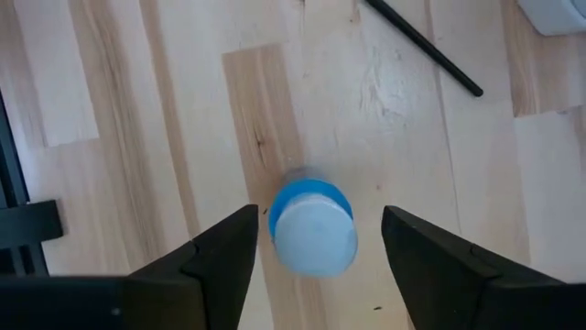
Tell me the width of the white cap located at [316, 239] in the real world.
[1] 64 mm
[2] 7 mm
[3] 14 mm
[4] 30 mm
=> [4]
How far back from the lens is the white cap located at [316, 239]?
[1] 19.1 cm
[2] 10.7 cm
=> [2]
